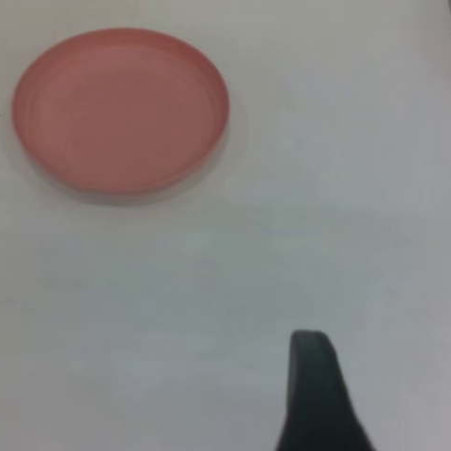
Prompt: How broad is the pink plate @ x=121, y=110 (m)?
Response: 0.203 m

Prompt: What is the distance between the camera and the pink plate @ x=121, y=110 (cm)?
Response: 55.5 cm

